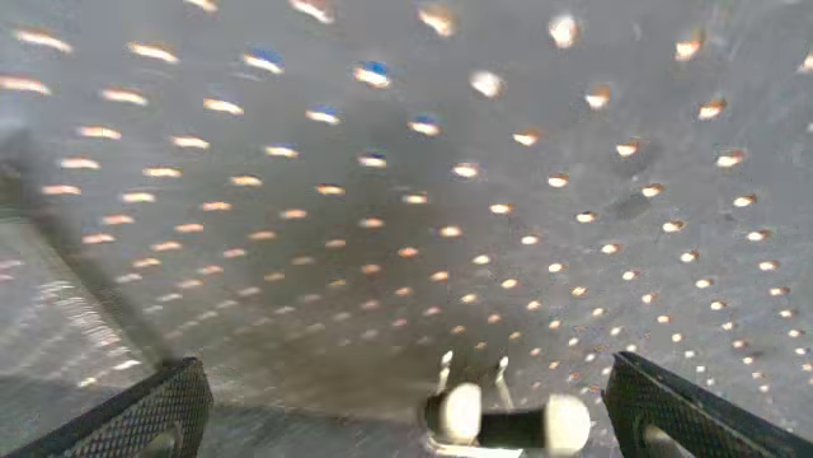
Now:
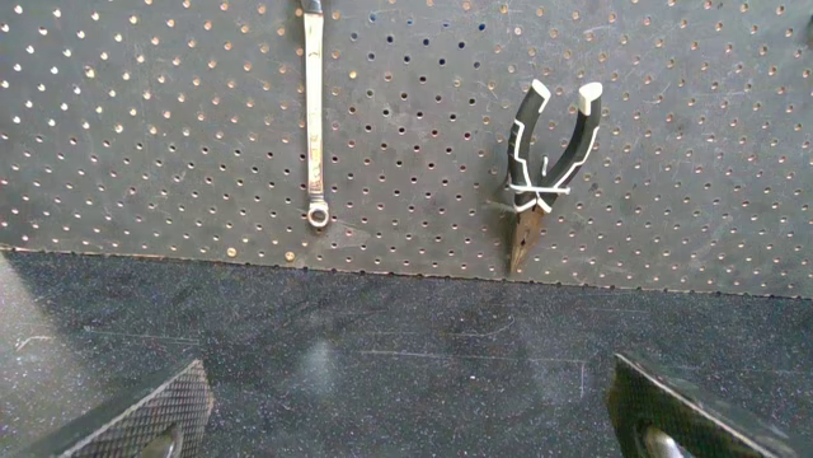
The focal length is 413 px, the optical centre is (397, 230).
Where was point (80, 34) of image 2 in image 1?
out of view
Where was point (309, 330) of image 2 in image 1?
out of view
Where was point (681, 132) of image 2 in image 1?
[751, 360]
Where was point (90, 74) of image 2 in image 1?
out of view
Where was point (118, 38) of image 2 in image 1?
out of view
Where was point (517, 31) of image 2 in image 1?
[446, 228]
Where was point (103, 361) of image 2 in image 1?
out of view
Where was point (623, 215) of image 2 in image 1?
hidden
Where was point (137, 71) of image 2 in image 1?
out of view
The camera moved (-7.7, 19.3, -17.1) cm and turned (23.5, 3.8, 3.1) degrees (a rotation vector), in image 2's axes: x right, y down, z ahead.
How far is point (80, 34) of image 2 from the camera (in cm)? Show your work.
In image 1: out of view, so can't triangulate
Depth ~ 29.4 cm
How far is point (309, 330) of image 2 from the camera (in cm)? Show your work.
In image 1: out of view, so can't triangulate
Depth ~ 31.2 cm
